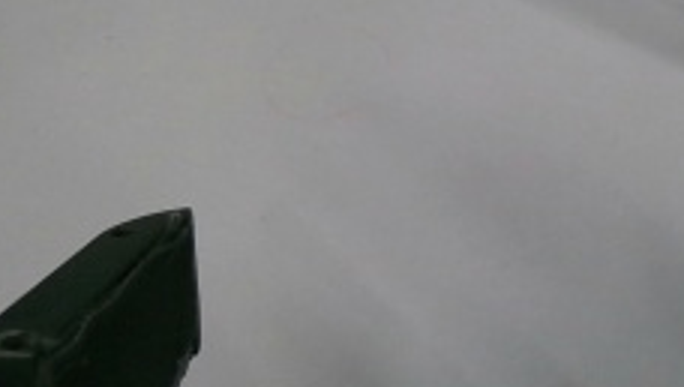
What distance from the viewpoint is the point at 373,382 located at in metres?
0.139

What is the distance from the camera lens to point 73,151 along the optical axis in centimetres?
20.1

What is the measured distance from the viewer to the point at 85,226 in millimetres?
183

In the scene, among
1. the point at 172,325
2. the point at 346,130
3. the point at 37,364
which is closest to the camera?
the point at 37,364

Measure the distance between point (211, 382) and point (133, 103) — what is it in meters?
0.098

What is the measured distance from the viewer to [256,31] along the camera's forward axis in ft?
0.705

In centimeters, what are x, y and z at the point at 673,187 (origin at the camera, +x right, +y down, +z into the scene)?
(7.9, -0.1, 14.8)

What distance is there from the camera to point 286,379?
5.68 inches

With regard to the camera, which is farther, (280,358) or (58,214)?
(58,214)

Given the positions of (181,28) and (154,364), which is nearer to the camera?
(154,364)

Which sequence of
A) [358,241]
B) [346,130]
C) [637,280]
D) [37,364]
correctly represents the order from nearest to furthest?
[37,364] → [637,280] → [358,241] → [346,130]

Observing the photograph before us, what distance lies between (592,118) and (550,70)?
0.068ft

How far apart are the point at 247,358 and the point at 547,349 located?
6.7cm

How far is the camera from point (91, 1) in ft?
0.802

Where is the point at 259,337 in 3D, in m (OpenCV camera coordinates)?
(-0.019, 0.033, 0.152)

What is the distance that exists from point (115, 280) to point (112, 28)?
0.592 feet

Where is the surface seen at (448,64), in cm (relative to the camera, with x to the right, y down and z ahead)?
(3.1, -3.7, 18.8)

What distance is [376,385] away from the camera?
0.456 feet

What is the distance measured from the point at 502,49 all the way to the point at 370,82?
0.130 feet

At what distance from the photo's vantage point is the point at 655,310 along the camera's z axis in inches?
5.25

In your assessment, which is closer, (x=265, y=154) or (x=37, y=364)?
(x=37, y=364)

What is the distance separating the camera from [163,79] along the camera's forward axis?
21.1 cm

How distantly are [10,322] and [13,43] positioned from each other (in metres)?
0.203
